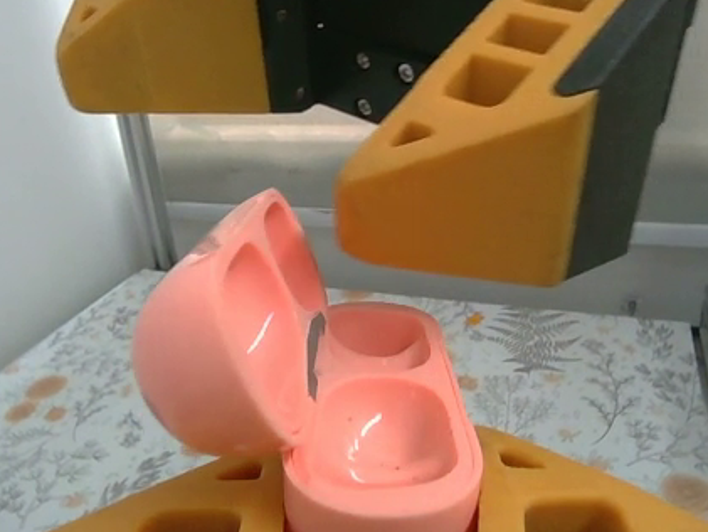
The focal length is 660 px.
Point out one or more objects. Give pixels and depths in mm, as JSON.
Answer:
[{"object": "charging case", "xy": [374, 441], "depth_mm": 81}, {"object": "lid", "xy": [229, 325], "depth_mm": 67}]

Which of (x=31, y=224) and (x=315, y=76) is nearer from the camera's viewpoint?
(x=315, y=76)

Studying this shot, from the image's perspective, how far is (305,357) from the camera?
0.088m

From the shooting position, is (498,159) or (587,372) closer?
(498,159)

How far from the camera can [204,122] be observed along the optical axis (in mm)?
932

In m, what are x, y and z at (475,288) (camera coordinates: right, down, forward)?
(0.149, 0.027, 0.814)

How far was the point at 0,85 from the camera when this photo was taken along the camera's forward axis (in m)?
0.733

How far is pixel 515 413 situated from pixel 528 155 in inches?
21.15

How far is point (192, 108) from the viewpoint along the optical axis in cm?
17.2

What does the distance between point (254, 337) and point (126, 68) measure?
0.101 metres

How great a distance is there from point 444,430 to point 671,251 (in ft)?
2.641

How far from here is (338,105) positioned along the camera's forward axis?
0.202m

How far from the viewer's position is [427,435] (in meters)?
0.081

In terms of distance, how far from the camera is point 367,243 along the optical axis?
0.331ft

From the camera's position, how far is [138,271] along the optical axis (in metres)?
0.939

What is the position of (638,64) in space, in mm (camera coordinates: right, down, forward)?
(43, -30, 97)

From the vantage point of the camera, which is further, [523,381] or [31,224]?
[31,224]

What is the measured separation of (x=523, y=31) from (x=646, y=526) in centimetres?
7.4
